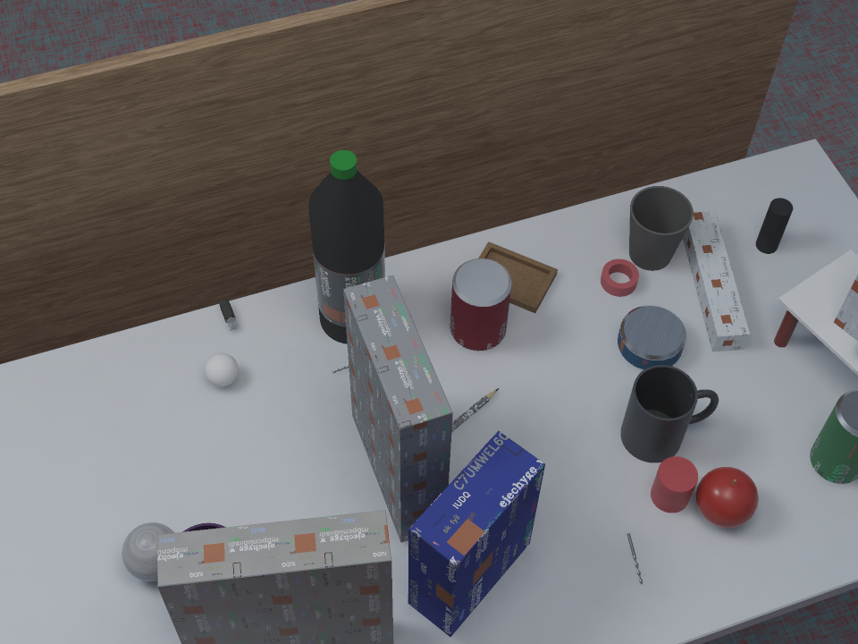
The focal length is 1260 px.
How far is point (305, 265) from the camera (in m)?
1.923
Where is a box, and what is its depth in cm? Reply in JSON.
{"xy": [281, 581], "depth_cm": 117.6}
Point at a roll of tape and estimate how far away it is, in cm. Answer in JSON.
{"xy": [622, 268], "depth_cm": 170.9}
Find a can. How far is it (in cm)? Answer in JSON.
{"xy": [480, 304], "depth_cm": 155.2}
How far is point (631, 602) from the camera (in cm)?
145.2
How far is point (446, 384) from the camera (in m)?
1.613
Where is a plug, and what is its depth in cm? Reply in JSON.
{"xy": [228, 314], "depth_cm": 165.1}
